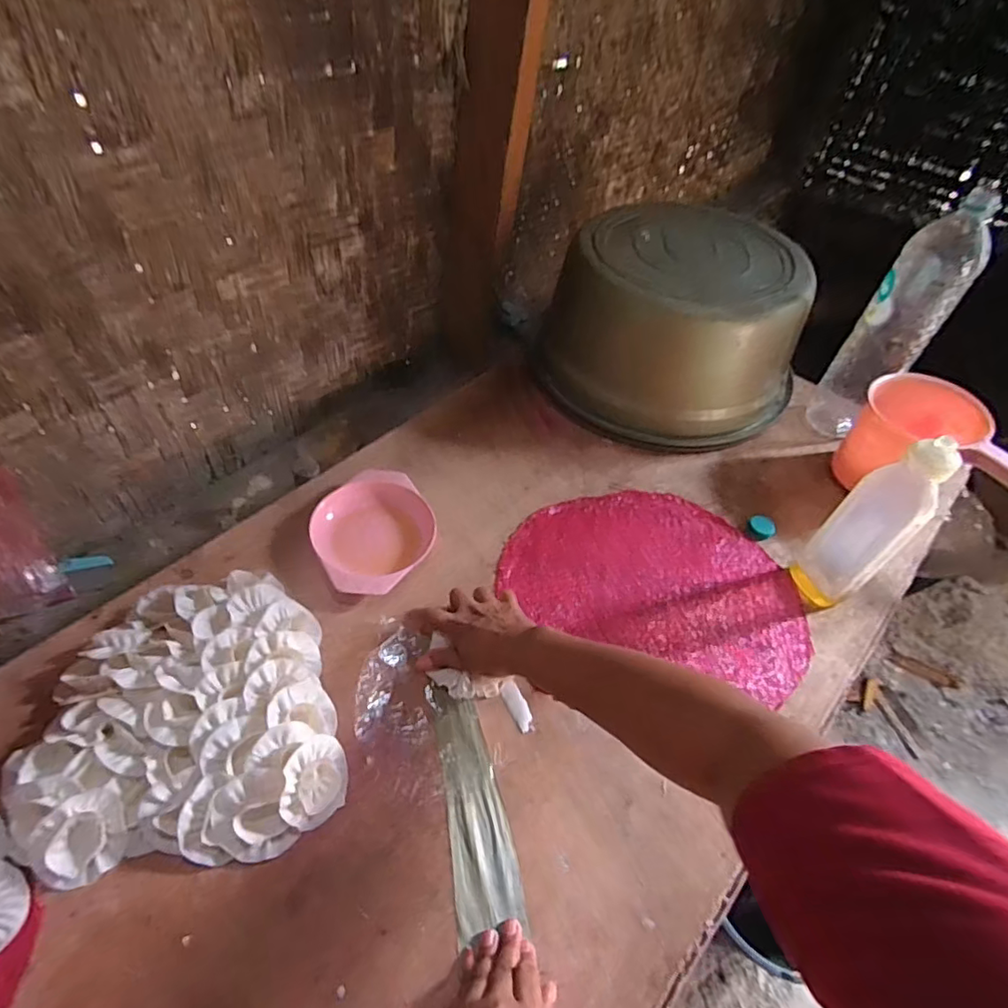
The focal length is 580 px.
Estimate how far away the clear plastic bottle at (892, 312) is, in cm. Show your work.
Endpoints: (995, 187), (816, 432)
Actual span ≈ 39.9 cm
Span in pixels = √((995 − 816)² + (432 − 187)²) = 303 px
Depth = focal length × actual span / span in pixels = 580 × 39.9 / 303 = 76.4 cm
